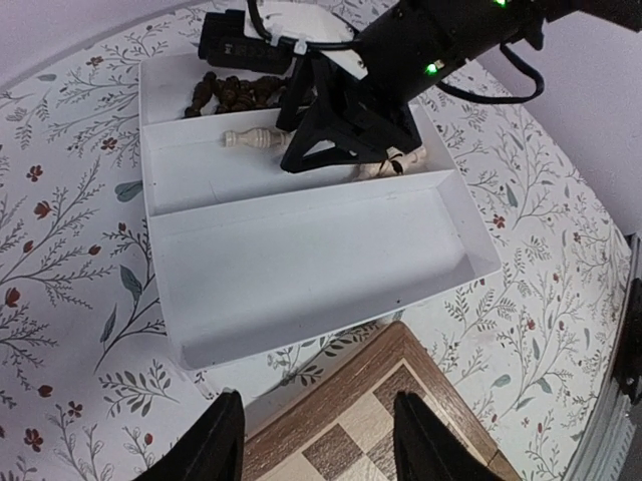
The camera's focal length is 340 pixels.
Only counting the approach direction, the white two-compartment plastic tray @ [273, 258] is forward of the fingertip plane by 15.8 centimetres.
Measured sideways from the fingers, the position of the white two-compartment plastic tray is 3.4 centimetres to the left.
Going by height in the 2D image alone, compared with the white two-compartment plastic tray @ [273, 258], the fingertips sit lower.
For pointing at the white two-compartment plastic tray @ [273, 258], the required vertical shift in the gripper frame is down.
